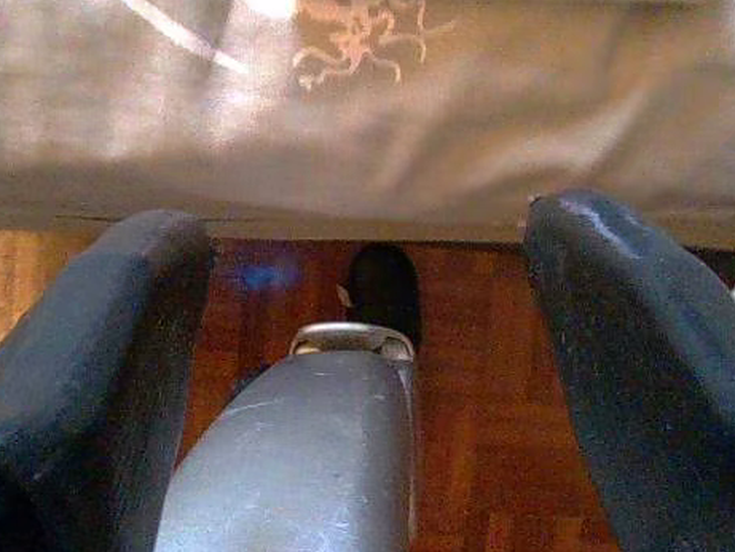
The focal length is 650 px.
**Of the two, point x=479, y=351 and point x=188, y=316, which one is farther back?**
point x=479, y=351

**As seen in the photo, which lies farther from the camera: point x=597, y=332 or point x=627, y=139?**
point x=627, y=139

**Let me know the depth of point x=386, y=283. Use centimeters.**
65 cm

